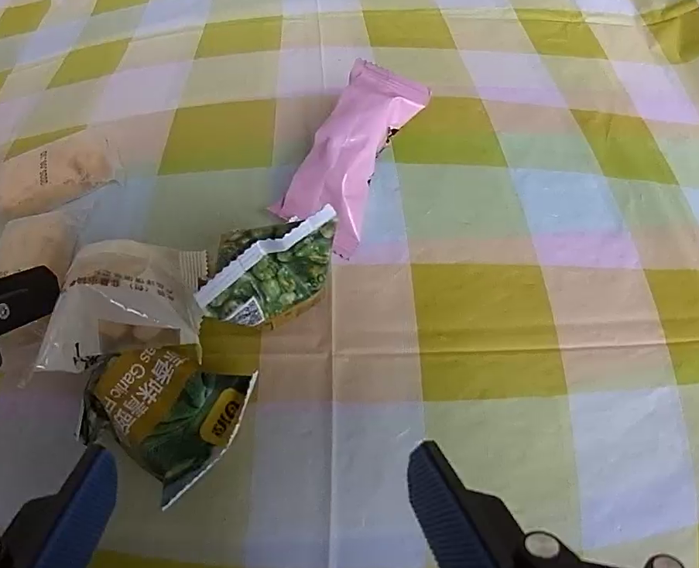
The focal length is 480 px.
- Which would the camera see as farther away: the green pea bags @ <165, 408> or the pink bar @ <351, 161>? Tell me briefly.
- The pink bar is deeper.
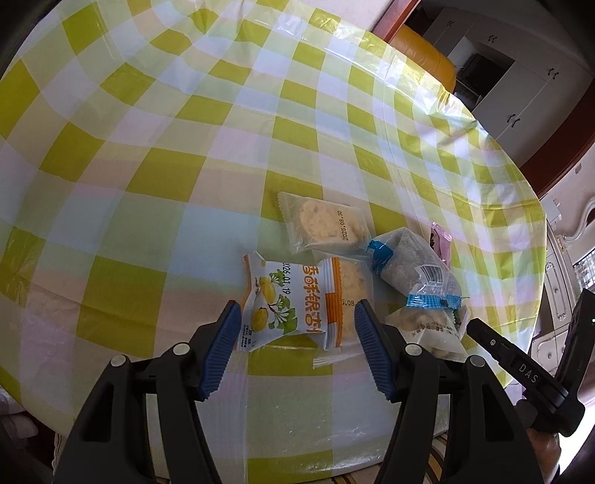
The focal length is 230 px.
- Which would the camera see as farther away: point <207, 208> or point <241, 154>? Tell me briefly.
- Point <241, 154> is deeper.
